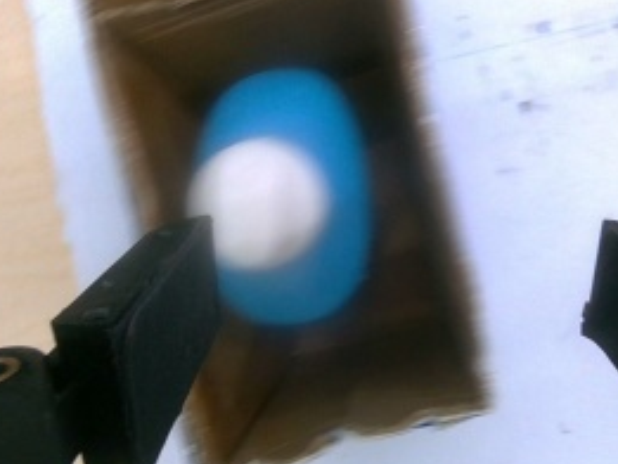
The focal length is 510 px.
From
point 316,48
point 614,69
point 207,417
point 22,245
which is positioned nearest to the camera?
point 207,417

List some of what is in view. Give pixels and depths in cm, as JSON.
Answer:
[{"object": "box", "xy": [420, 320], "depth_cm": 30.3}]

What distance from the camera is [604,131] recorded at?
0.299m

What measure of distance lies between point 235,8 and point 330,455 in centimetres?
26.8

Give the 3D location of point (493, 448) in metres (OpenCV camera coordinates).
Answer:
(0.114, 0.133, 0.311)

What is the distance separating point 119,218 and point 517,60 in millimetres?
271

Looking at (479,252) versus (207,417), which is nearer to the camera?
(207,417)

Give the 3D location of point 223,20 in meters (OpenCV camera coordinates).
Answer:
(-0.029, -0.074, 0.179)

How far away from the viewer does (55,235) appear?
0.358 meters

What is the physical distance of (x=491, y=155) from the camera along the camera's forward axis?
0.310 meters

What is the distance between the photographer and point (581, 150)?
30.1cm

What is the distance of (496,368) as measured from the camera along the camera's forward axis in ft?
1.018

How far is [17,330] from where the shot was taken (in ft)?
1.192

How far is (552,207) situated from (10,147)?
360 mm

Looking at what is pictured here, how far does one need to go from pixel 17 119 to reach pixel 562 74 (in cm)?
36.0

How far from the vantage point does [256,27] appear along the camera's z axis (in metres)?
0.193

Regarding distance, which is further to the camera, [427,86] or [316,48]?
[427,86]

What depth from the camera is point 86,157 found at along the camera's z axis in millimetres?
343
